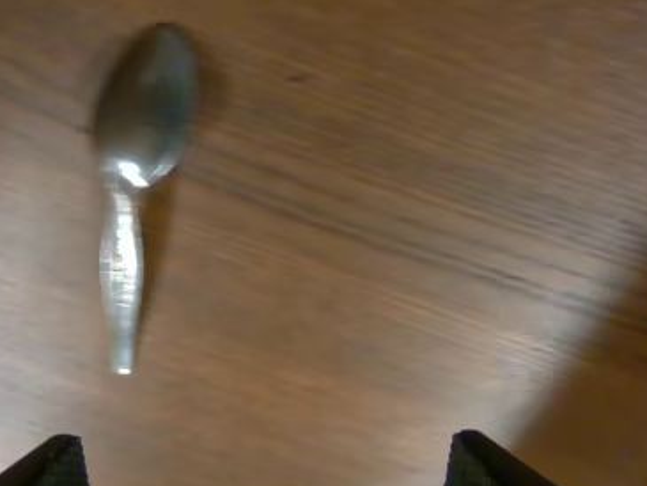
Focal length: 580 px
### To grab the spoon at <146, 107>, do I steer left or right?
Going by the photo, left.

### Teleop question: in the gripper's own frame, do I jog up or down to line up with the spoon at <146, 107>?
Move the gripper up.

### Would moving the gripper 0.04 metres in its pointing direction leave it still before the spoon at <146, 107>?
Yes

